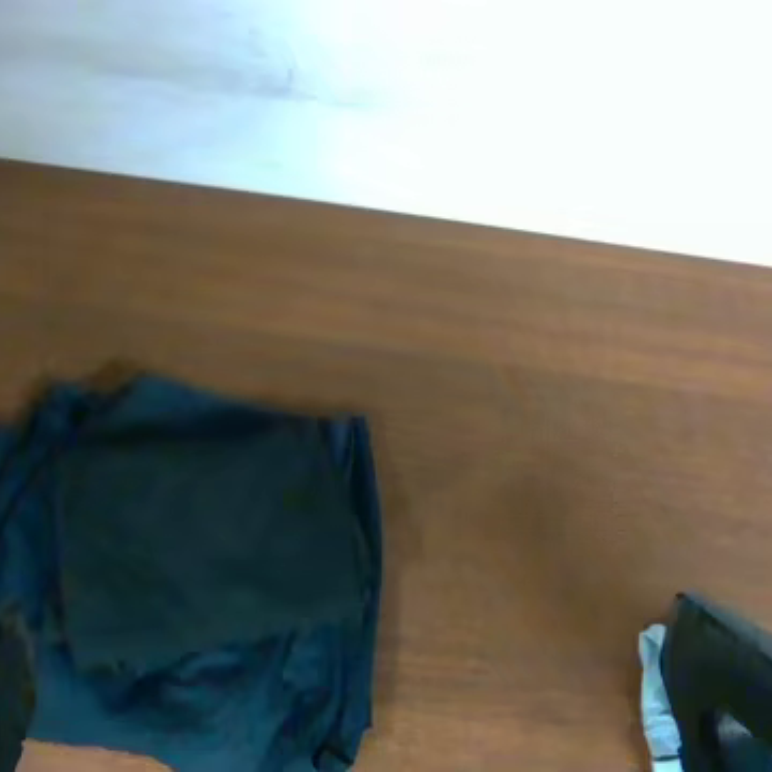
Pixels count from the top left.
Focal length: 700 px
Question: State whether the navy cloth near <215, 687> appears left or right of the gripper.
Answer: Easy: left.

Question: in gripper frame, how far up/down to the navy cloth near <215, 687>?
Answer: It's 28.5 cm down.

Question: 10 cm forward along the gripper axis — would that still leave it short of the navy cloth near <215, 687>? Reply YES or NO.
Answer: YES

